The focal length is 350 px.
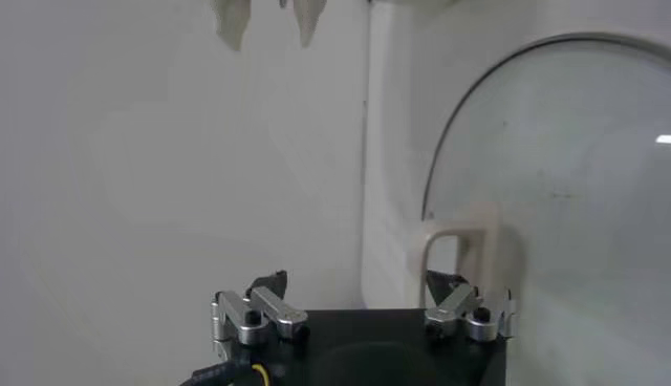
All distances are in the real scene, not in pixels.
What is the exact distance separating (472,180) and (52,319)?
751mm

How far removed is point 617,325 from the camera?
0.155m

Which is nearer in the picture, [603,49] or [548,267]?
[603,49]

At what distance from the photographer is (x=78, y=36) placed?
1.758 feet

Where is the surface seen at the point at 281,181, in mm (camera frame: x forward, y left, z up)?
(629, 104, 26)

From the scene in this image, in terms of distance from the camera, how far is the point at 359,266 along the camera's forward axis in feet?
2.234

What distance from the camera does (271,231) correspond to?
643 millimetres

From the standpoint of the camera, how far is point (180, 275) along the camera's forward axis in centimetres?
63.6

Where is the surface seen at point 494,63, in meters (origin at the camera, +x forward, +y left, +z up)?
(0.239, -0.109, 0.093)

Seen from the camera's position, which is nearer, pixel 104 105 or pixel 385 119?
pixel 385 119

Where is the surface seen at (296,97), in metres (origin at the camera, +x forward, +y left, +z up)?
(0.603, 0.075, 0.173)

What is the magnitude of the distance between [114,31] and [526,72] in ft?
1.993

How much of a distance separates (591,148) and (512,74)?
7.7 centimetres

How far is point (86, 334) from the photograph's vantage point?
632 millimetres

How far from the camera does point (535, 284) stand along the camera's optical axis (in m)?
0.201

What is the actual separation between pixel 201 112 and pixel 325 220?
290 mm

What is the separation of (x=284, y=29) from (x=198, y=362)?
0.641 m

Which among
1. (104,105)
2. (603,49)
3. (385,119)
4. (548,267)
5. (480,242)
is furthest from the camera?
(104,105)

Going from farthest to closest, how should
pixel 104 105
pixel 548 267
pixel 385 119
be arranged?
pixel 104 105
pixel 385 119
pixel 548 267

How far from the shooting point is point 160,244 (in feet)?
2.034

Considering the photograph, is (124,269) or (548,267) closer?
(548,267)

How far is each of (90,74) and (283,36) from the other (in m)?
0.317

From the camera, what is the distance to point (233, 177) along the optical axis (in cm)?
61.4
